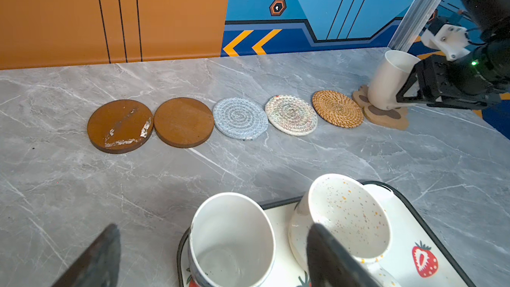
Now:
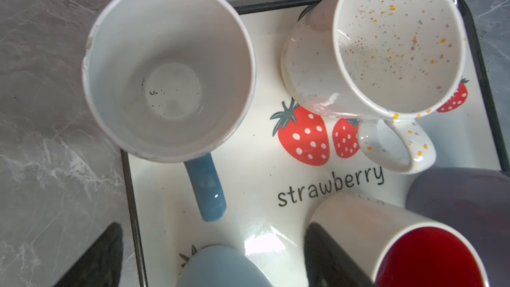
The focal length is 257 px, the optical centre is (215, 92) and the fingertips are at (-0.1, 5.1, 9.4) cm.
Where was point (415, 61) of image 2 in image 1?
[370, 229]
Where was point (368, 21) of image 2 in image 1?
[336, 208]
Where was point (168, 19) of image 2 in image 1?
[223, 215]
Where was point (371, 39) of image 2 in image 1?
[344, 220]
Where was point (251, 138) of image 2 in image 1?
out of view
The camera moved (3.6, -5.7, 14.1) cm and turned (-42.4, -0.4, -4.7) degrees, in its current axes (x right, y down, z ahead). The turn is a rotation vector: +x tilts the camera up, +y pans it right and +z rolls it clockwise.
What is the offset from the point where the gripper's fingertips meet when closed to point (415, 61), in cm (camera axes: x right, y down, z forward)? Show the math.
Match in image 1: (370, 229)
Lens distortion: small, but non-square pixels can throw off triangulation
Estimated depth ≈ 18.5 cm
Right of the camera ≈ 14.5 cm
Down from the camera ≈ -2.1 cm
From the fingertips = (right, down, depth) - fingertips = (14.5, -2.1, 18.5) - (-0.1, 5.1, 9.4) = (14.6, -7.2, 9.1) cm
Between the fingers? no
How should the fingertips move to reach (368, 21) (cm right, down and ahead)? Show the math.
Match in image 1: (336, 208)
Lens distortion: small, but non-square pixels can throw off triangulation
Estimated depth ≈ 21.0 cm
Right of the camera ≈ 12.6 cm
Down from the camera ≈ -5.5 cm
From the fingertips = (right, down, depth) - fingertips = (12.6, -5.5, 21.0) - (-0.1, 5.1, 9.4) = (12.7, -10.6, 11.6) cm
Between the fingers? no
